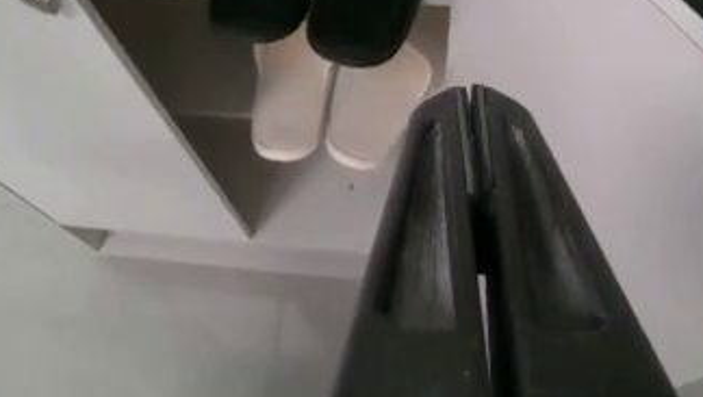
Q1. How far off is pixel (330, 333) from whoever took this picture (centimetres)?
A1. It's about 111.9 centimetres away.

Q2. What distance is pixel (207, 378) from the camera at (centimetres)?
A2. 112.4 centimetres, roughly.

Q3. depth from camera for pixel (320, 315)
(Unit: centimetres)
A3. Estimated at 112.8 centimetres.

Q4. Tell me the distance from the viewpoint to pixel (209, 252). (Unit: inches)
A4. That's 45.0 inches.

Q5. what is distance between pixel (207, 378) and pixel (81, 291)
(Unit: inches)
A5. My estimate is 9.8 inches.

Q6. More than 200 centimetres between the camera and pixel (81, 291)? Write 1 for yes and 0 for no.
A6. 0

